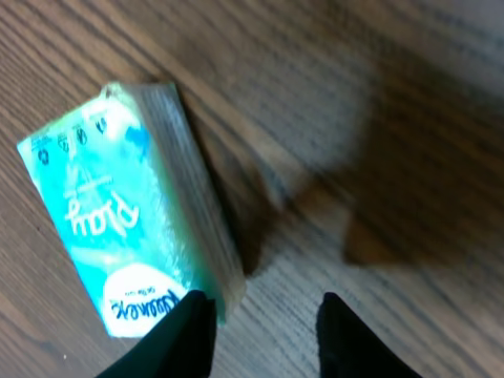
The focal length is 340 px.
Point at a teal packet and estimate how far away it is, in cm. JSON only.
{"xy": [112, 159], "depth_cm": 9.4}
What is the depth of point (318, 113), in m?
0.100
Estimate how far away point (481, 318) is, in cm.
9.9
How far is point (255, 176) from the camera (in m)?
0.111
